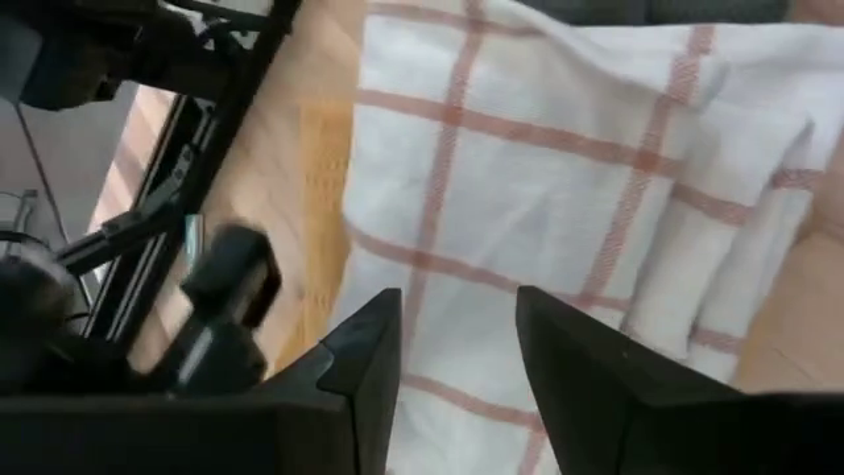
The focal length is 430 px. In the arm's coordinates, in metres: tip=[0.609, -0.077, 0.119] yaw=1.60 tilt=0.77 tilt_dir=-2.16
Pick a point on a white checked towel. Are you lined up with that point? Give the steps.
White checked towel: at (567, 145)
Spot straight below the gripper: (579, 289)
Error right in the image: about 0.001 m
Error up in the image: about 0.060 m
Image right, in the arm's axes = (cos(yaw), sin(yaw)) = (cos(1.60), sin(1.60)) = (-0.029, 1.000)
Image up, in the arm's axes = (-sin(yaw), cos(yaw)) = (-1.000, -0.029)
Move = error right * image right + error up * image up = 0.001 * (-0.029, 1.000) + 0.060 * (-1.000, -0.029) = (-0.060, -0.001) m
Goal = tip + move = (0.609, -0.077) + (-0.060, -0.001) = (0.549, -0.078) m
Length of the move = sqrt((-0.060)^2 + (-0.001)^2) = 0.060 m
Lined up (within 0.02 m)? 0.060 >= 0.02, so no
